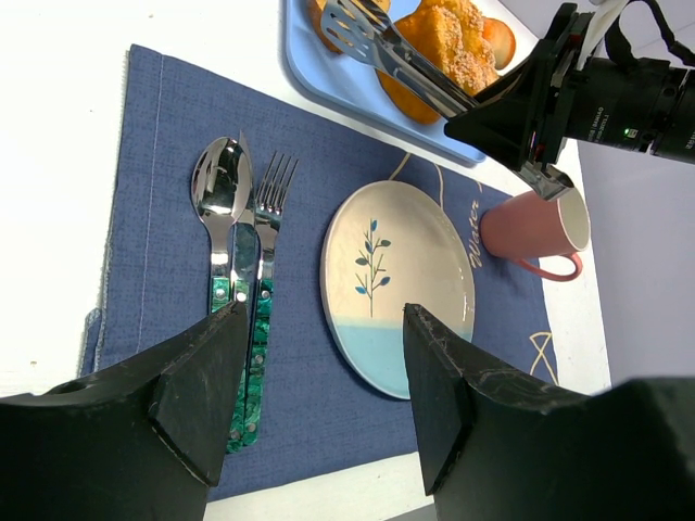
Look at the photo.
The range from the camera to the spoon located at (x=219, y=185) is 293 mm.
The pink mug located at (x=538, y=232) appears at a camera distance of 469 mm.
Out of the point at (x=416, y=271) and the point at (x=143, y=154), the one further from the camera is the point at (x=416, y=271).
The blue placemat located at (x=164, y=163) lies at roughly 285 mm from the camera.
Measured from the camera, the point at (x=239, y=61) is 342 mm away.
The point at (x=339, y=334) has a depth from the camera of 344 mm.
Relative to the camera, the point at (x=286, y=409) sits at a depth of 313 mm.
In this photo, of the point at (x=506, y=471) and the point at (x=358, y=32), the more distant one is the point at (x=358, y=32).
